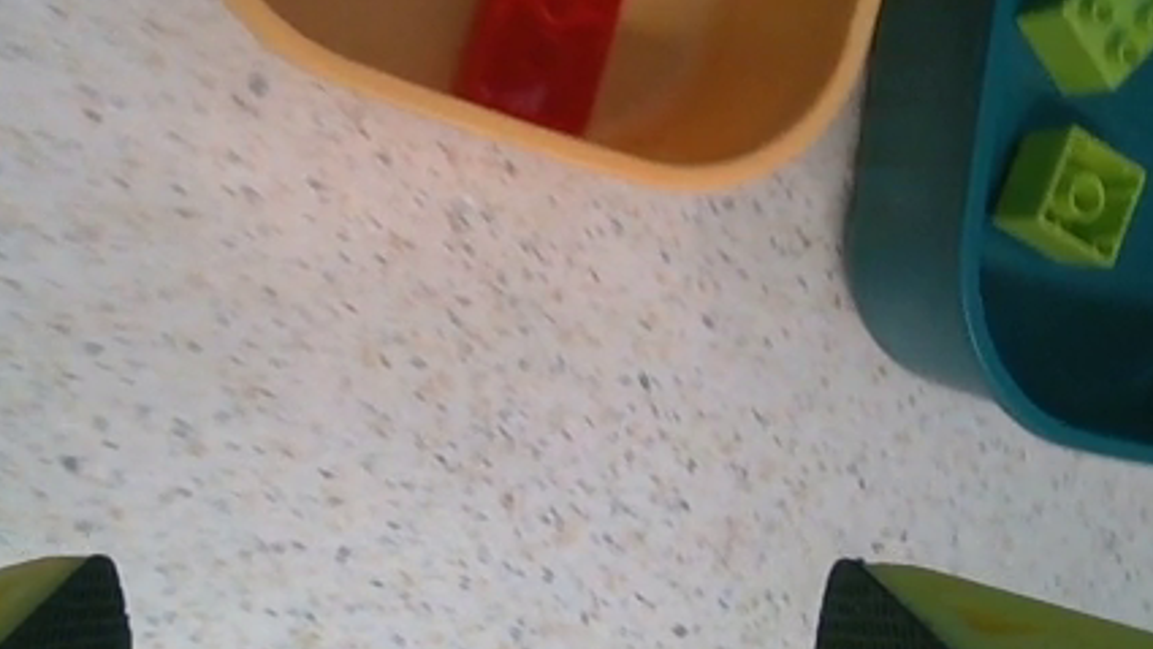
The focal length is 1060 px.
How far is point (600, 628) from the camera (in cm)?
29.9
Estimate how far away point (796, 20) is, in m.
0.263
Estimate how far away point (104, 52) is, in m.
0.261
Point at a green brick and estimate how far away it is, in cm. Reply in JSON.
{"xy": [1070, 194], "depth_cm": 31.8}
